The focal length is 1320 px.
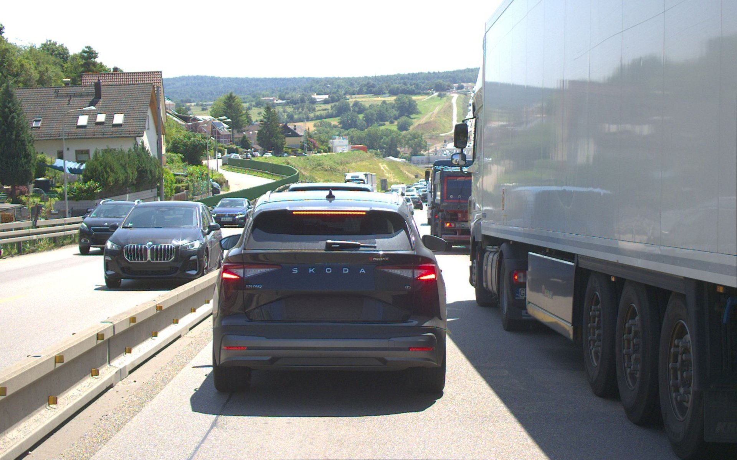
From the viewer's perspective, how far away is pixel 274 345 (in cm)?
938

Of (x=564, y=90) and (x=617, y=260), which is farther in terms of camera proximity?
(x=564, y=90)

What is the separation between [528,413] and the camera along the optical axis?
9603 millimetres

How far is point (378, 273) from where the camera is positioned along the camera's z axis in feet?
30.7

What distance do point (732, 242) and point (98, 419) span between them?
4.90m

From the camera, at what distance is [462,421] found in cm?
924

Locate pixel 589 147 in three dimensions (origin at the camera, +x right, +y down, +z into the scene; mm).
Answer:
(1811, -634, 10687)

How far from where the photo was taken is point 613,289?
9966 millimetres

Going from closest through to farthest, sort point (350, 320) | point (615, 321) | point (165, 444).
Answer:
point (165, 444) < point (350, 320) < point (615, 321)

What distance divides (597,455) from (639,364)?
1345 mm

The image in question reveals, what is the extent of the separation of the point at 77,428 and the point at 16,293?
45.6 feet

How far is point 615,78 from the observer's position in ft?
31.4

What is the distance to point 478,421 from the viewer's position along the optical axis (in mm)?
9294

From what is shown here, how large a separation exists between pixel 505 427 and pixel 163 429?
2.33 meters

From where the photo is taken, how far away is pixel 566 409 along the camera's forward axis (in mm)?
9838

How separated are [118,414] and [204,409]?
63cm

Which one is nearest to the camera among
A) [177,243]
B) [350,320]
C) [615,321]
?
[350,320]

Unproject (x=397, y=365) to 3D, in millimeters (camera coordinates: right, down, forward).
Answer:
(220, 990, 9307)

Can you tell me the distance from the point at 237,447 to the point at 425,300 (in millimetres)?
1889

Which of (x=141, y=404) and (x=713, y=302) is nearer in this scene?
(x=713, y=302)

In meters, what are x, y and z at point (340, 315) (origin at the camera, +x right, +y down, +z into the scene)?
(-0.18, 0.64, 9.37)

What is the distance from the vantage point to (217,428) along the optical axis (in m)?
9.03

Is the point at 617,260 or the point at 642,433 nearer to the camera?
the point at 642,433
